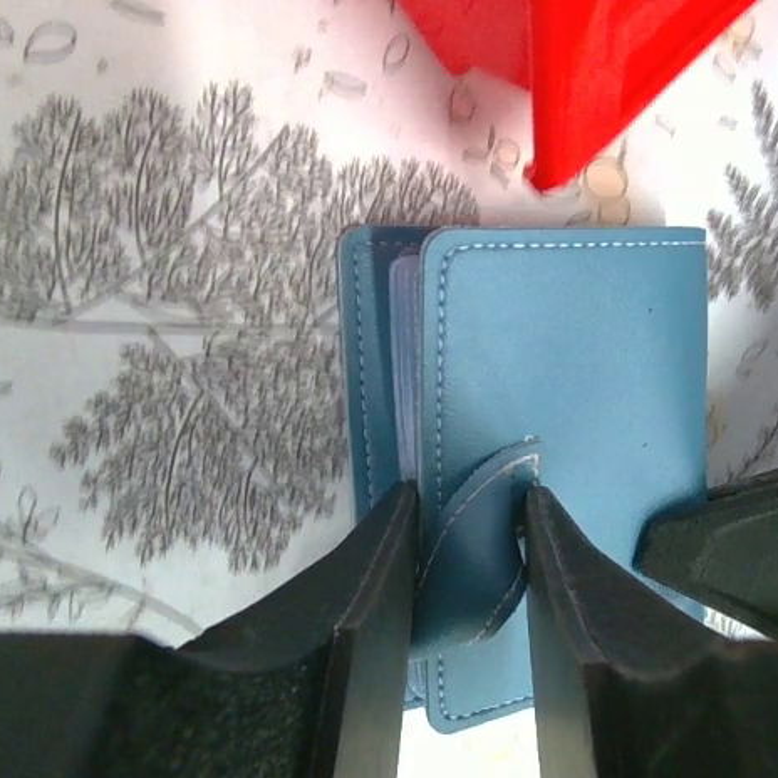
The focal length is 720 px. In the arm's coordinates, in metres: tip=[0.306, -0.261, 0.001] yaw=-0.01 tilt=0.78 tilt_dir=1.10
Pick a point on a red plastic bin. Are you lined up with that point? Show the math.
Red plastic bin: at (597, 54)
Going straight down, the gripper lands at: (474, 500)
Gap right in the picture ≈ 0.004 m
Gap up in the picture ≈ 0.077 m
Picture right, in the arm's axes = (cos(yaw), sin(yaw)) = (cos(-0.01), sin(-0.01)) = (1.000, -0.010)
Picture up, in the arm's axes = (-sin(yaw), cos(yaw)) = (0.010, 1.000)
Move = gap right × picture right + gap up × picture up = 0.004 × (1.000, -0.010) + 0.077 × (0.010, 1.000) = (0.005, 0.077) m
Target = tip + move = (0.306, -0.261) + (0.005, 0.077) = (0.311, -0.184) m
Length of the move = √(0.005² + 0.077²) = 0.077 m
Lined up (within 0.02 m)? 0.077 ≥ 0.02, so no
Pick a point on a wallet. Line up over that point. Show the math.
Wallet: at (527, 331)
Going straight down, the gripper lands at: (474, 500)
Gap right in the picture ≈ 0.005 m
Gap up in the picture ≈ 0.036 m
Picture right, in the arm's axes = (cos(yaw), sin(yaw)) = (cos(-0.01), sin(-0.01)) = (1.000, -0.010)
Picture up, in the arm's axes = (-sin(yaw), cos(yaw)) = (0.010, 1.000)
Move = gap right × picture right + gap up × picture up = 0.005 × (1.000, -0.010) + 0.036 × (0.010, 1.000) = (0.005, 0.036) m
Target = tip + move = (0.306, -0.261) + (0.005, 0.036) = (0.311, -0.225) m
Length of the move = √(0.005² + 0.036²) = 0.036 m
Lined up to begin with (within 0.02 m)? 0.036 ≥ 0.02, so no
